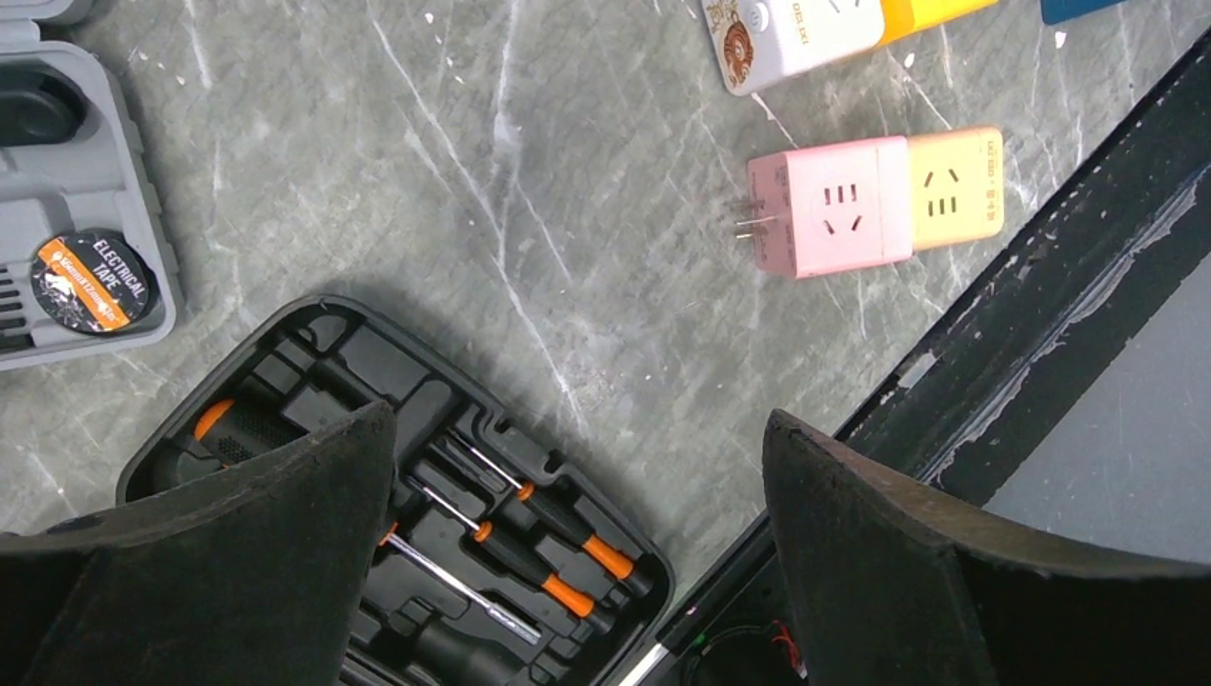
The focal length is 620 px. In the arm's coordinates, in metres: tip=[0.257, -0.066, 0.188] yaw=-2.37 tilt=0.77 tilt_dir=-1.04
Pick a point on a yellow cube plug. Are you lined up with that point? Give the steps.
Yellow cube plug: at (956, 157)
Where the gripper would land if lowered straight down: (514, 330)
Gap right in the picture ~ 0.211 m
Gap up in the picture ~ 0.089 m
Picture right, in the arm's axes = (cos(yaw), sin(yaw)) = (cos(-2.37), sin(-2.37)) = (-0.717, -0.697)
Picture up, in the arm's axes = (-sin(yaw), cos(yaw)) = (0.697, -0.717)
Move = gap right * picture right + gap up * picture up = 0.211 * (-0.717, -0.697) + 0.089 * (0.697, -0.717) = (-0.089, -0.211) m
Goal = tip + move = (0.257, -0.066) + (-0.089, -0.211) = (0.168, -0.277) m
Length of the move = sqrt((-0.089)**2 + (-0.211)**2) = 0.229 m
Lined up (within 0.02 m)? 0.229 >= 0.02, so no
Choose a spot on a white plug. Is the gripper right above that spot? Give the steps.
White plug: at (776, 36)
Where the gripper would land if lowered straight down: (514, 330)
Gap right in the picture ~ 0.108 m
Gap up in the picture ~ 0.134 m
Picture right, in the arm's axes = (cos(yaw), sin(yaw)) = (cos(-2.37), sin(-2.37)) = (-0.717, -0.697)
Picture up, in the arm's axes = (-sin(yaw), cos(yaw)) = (0.697, -0.717)
Move = gap right * picture right + gap up * picture up = 0.108 * (-0.717, -0.697) + 0.134 * (0.697, -0.717) = (0.016, -0.171) m
Goal = tip + move = (0.257, -0.066) + (0.016, -0.171) = (0.273, -0.237) m
Length of the move = sqrt(0.016**2 + (-0.171)**2) = 0.172 m
Lined up (within 0.02 m)? 0.172 >= 0.02, so no
